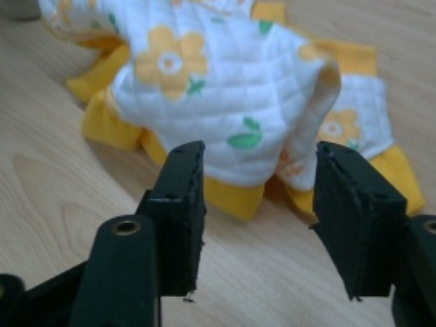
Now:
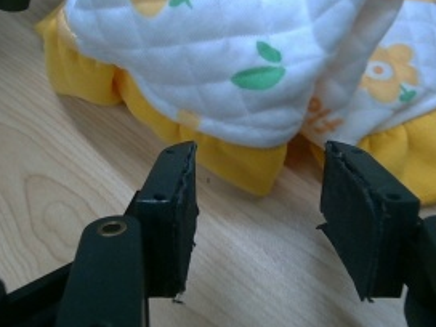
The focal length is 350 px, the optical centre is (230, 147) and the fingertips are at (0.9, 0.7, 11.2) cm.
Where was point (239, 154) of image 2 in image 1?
[231, 191]
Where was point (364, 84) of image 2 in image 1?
[321, 139]
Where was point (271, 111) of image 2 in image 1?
[253, 162]
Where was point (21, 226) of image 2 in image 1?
[60, 244]
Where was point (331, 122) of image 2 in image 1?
[296, 168]
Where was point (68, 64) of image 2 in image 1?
[108, 124]
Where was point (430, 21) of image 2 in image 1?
[372, 91]
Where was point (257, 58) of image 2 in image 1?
[243, 127]
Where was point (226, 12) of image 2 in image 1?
[224, 98]
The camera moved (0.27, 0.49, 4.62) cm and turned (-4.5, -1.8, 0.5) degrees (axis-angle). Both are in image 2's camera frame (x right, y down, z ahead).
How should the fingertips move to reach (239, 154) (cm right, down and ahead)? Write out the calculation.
Same point in image 1: (231, 191)
Lens distortion: small
Corrected for the turn = (231, 191) rotated by (4.5, 1.8, -0.5) degrees = (242, 163)
Parallax in y = 163 - 154 = 9 px, too small to triangulate
Depth by eye ≈ 11.9 cm
Right of the camera = (x - centre x) * depth / focal length = (239 - 230) * 11.9 / 350 = 0.3 cm
Down from the camera = (y - centre y) * depth / focal length = (154 - 147) * 11.9 / 350 = 0.2 cm
Offset = (right, down, depth) - fingertips = (0.3, 0.2, 11.9) - (0.9, 0.7, 11.2) = (-0.6, -0.5, 0.7) cm
Is that point where the fingertips would close? maybe
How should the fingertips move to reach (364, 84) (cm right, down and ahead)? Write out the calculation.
Same point in image 1: (321, 139)
Lens distortion: small
Corrected for the turn = (321, 139) rotated by (4.5, 1.8, -0.5) degrees = (333, 110)
Parallax in x = 333 - 364 = -31 px
Pixels from centre = 333 - 230 = 103 px
Depth = (focal length * move right - pixels from centre * move ahead) / parallax = (350 * 0.27 - 103 * 4.62) / (-31) = (94.5 - 475.86) / (-31) = -381.36 / (-31) = 12.3 cm
Right of the camera = (x - centre x) * depth / focal length = (364 - 230) * 12.3 / 350 = 4.7 cm
Down from the camera = (y - centre y) * depth / focal length = (84 - 147) * 12.3 / 350 = -2.2 cm
Offset = (right, down, depth) - fingertips = (4.7, -2.2, 12.3) - (0.9, 0.7, 11.2) = (3.8, -2.9, 1.1) cm
Is that point where the fingertips would close? no
